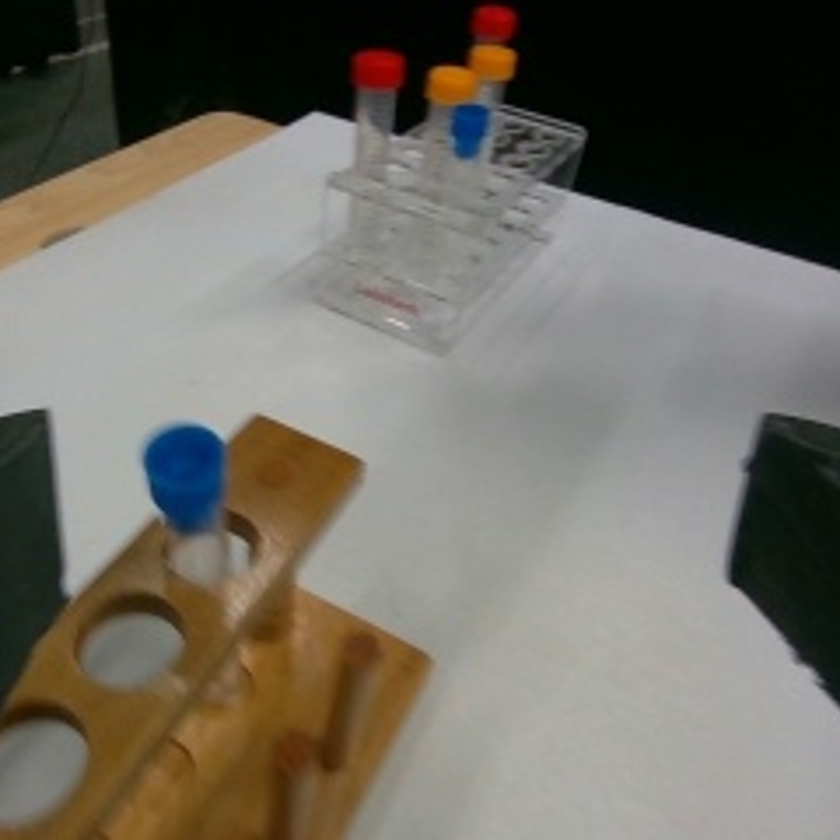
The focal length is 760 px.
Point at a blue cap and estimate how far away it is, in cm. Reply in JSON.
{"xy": [183, 449], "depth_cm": 15.0}
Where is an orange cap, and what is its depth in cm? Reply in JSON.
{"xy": [453, 78], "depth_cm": 34.2}
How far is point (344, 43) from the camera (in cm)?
108.5
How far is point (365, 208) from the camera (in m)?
0.372
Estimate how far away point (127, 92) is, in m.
1.464
